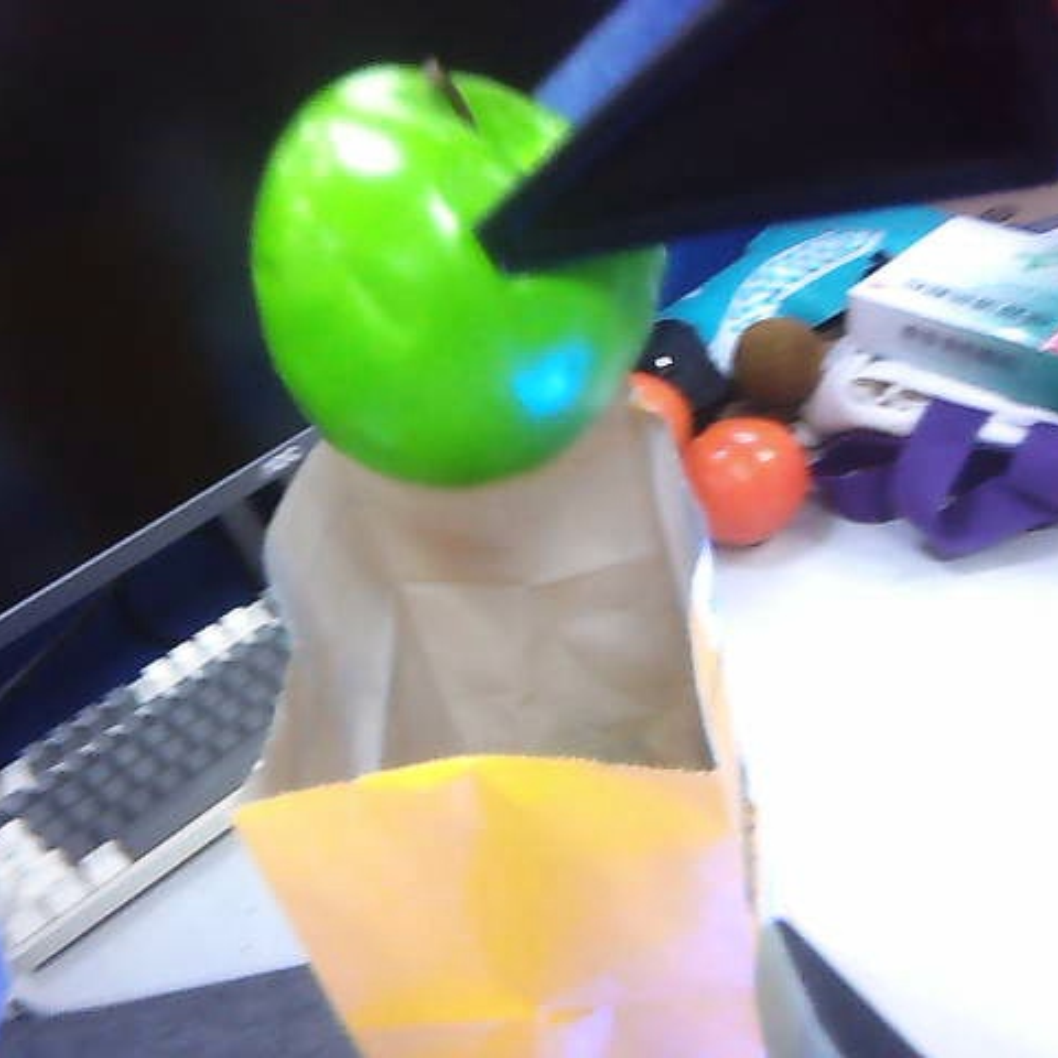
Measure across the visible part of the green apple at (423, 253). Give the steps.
Real size ≈ 7.7 cm
Edge pixels: (308, 102), (568, 442)
Size in pixels = √((568 − 308)² + (442 − 102)²) = 428 px
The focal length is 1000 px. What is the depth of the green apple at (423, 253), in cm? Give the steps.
Depth = focal length × real size / size in pixels = 1000 × 7.7 / 428 = 18.0 cm
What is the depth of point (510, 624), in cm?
32.9
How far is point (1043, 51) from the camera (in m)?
0.13
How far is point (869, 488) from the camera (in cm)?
58.9
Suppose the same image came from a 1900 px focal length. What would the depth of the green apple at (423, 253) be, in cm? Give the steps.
Depth = focal length × real size / size in pixels = 1900 × 7.7 / 428 = 34.2 cm
